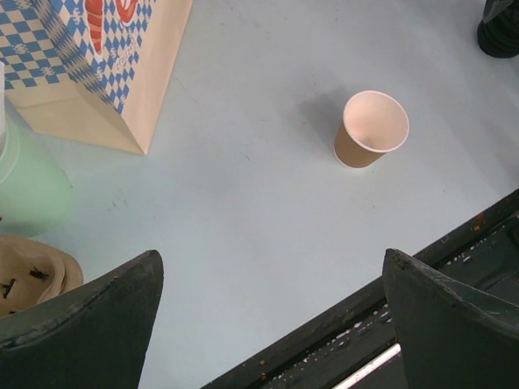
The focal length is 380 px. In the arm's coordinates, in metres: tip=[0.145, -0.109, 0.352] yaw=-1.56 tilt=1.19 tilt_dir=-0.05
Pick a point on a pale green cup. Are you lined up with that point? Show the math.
Pale green cup: at (17, 199)
Spot straight below the gripper: (237, 306)
Gap right in the picture ≈ -0.230 m
Gap up in the picture ≈ 0.100 m
Picture right, in the arm's axes = (cos(yaw), sin(yaw)) = (cos(-1.56), sin(-1.56)) = (0.011, -1.000)
Picture up, in the arm's axes = (-sin(yaw), cos(yaw)) = (1.000, 0.011)
Move = gap right · picture right + gap up · picture up = -0.230 · (0.011, -1.000) + 0.100 · (1.000, 0.011) = (0.097, 0.231) m
Target = tip + move = (0.145, -0.109) + (0.097, 0.231) = (0.242, 0.122) m
Length of the move = √(0.097² + 0.231²) = 0.251 m
Lined up (within 0.02 m)? 0.251 ≥ 0.02, so no
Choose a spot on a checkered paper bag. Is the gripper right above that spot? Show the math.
Checkered paper bag: at (87, 50)
Spot straight below the gripper: (237, 306)
Gap right in the picture ≈ -0.146 m
Gap up in the picture ≈ 0.210 m
Picture right, in the arm's axes = (cos(yaw), sin(yaw)) = (cos(-1.56), sin(-1.56)) = (0.011, -1.000)
Picture up, in the arm's axes = (-sin(yaw), cos(yaw)) = (1.000, 0.011)
Move = gap right · picture right + gap up · picture up = -0.146 · (0.011, -1.000) + 0.210 · (1.000, 0.011) = (0.208, 0.148) m
Target = tip + move = (0.145, -0.109) + (0.208, 0.148) = (0.353, 0.039) m
Length of the move = √(0.208² + 0.148²) = 0.255 m
Lined up (within 0.02 m)? 0.255 ≥ 0.02, so no
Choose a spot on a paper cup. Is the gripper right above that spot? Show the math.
Paper cup: at (373, 130)
Spot straight below the gripper: (237, 306)
Gap right in the picture ≈ 0.192 m
Gap up in the picture ≈ 0.246 m
Picture right, in the arm's axes = (cos(yaw), sin(yaw)) = (cos(-1.56), sin(-1.56)) = (0.011, -1.000)
Picture up, in the arm's axes = (-sin(yaw), cos(yaw)) = (1.000, 0.011)
Move = gap right · picture right + gap up · picture up = 0.192 · (0.011, -1.000) + 0.246 · (1.000, 0.011) = (0.248, -0.189) m
Target = tip + move = (0.145, -0.109) + (0.248, -0.189) = (0.393, -0.298) m
Length of the move = √(0.248² + (-0.189)²) = 0.312 m
Lined up (within 0.02 m)? 0.312 ≥ 0.02, so no
